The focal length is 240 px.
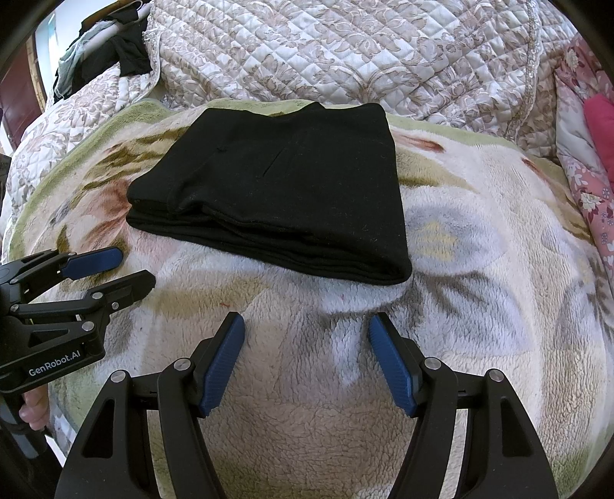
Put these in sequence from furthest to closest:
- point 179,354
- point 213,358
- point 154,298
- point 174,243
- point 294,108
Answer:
1. point 294,108
2. point 174,243
3. point 154,298
4. point 179,354
5. point 213,358

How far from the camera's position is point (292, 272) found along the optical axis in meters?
0.14

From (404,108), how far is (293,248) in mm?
349

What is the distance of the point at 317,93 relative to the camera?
332mm

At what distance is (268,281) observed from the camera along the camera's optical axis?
0.13m

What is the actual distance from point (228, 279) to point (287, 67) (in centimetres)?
38.3

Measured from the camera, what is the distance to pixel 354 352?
0.344ft

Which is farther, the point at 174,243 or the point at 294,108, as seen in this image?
the point at 294,108

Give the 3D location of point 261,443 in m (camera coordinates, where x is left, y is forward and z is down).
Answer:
(0.020, 0.080, 0.084)

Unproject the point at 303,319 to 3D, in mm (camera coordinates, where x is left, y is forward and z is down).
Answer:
(1, 118, 32)

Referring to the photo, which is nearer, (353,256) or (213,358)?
(213,358)

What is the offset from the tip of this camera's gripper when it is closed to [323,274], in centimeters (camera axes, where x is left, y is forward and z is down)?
(-0.9, 0.3, -2.7)

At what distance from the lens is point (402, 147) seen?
0.664 feet

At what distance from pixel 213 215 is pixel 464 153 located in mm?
287

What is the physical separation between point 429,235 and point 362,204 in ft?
0.19

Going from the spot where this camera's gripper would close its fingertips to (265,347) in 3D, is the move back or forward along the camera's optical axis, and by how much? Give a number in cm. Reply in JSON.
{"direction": "back", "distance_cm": 2.0}

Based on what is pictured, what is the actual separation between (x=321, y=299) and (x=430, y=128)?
30.2 cm

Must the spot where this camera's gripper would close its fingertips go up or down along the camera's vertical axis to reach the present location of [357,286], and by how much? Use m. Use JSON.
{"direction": "up", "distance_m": 0.020}

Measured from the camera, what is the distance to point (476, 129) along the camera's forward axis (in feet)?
0.92

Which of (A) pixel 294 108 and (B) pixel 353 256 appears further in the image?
(A) pixel 294 108

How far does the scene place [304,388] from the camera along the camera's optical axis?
3.79 inches

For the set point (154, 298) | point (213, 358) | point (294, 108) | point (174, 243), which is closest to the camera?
point (213, 358)

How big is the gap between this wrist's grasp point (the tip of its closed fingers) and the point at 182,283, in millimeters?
80

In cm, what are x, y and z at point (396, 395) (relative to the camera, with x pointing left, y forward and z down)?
(-3.3, 7.0, 5.0)

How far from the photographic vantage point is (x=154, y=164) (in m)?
0.26

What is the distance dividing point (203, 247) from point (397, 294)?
5.01 inches

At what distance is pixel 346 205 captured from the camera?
0.434 feet
